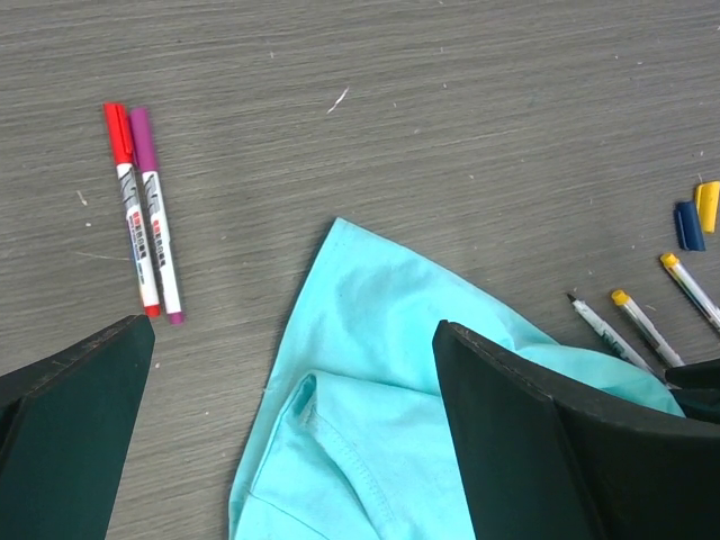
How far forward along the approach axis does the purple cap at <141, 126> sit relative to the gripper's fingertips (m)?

0.190

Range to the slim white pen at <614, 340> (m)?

0.368

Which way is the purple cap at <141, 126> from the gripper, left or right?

left

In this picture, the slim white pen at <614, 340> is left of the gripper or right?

right

